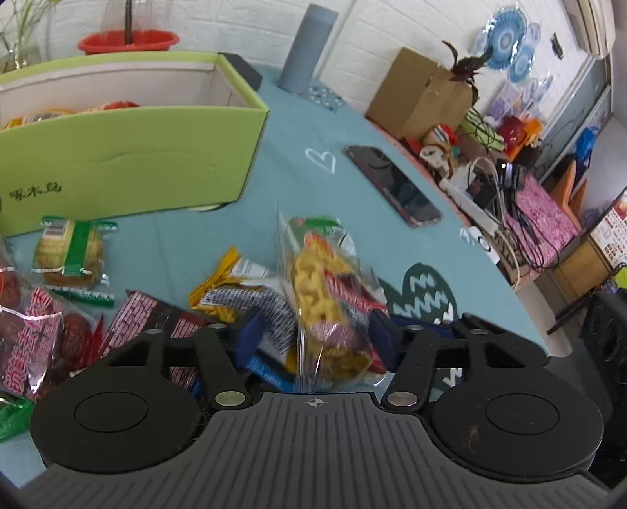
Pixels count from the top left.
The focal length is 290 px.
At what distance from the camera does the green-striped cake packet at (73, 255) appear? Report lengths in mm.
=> 132 mm
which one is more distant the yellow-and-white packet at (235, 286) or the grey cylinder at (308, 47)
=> The grey cylinder
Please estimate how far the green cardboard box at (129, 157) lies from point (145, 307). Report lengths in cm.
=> 10 cm
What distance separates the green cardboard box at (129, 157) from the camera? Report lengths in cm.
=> 16 cm
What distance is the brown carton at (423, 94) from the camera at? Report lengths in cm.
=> 67 cm
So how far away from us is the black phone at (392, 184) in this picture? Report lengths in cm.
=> 38 cm
